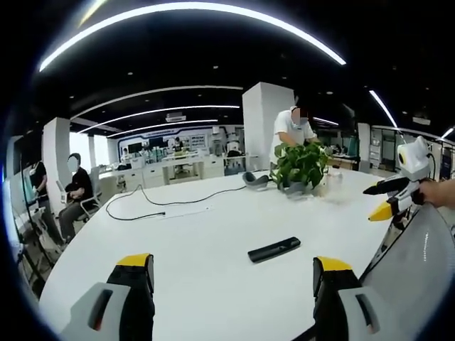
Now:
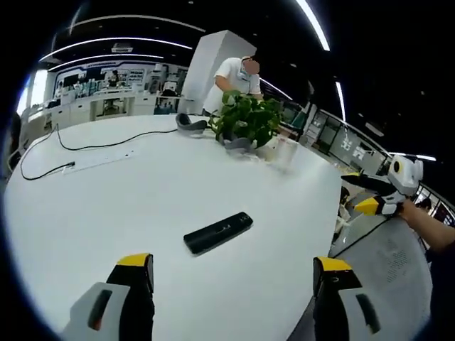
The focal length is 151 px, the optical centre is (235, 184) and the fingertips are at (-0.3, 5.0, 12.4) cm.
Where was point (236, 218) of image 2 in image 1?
[288, 241]
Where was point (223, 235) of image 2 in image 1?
[276, 251]
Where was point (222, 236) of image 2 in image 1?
[276, 252]
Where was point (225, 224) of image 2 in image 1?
[280, 244]
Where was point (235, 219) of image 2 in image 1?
[288, 241]
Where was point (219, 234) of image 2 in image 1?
[274, 250]
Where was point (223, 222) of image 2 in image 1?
[278, 243]
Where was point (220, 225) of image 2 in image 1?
[276, 245]
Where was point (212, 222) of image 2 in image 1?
[270, 244]
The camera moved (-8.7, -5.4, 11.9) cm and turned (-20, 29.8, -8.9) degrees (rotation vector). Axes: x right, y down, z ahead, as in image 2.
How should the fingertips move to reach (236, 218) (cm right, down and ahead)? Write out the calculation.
Match in image 1: (288, 241)
Lens distortion: too large to triangulate
Depth ≈ 30.7 cm
Right of the camera ≈ 0.1 cm
Down from the camera ≈ 7.1 cm
Offset = (right, down, depth) − fingertips = (0.1, 7.1, 30.7) − (-0.3, 5.0, 12.4) = (0.4, 2.1, 18.3) cm
Between the fingers? no
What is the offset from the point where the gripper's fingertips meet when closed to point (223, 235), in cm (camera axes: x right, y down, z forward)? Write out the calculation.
Match in image 1: (276, 251)
Lens distortion: too large to triangulate
Depth ≈ 26.4 cm
Right of the camera ≈ -2.2 cm
Down from the camera ≈ 9.4 cm
Offset = (right, down, depth) − fingertips = (-2.2, 9.4, 26.4) − (-0.3, 5.0, 12.4) = (-1.9, 4.4, 14.0) cm
Between the fingers? no
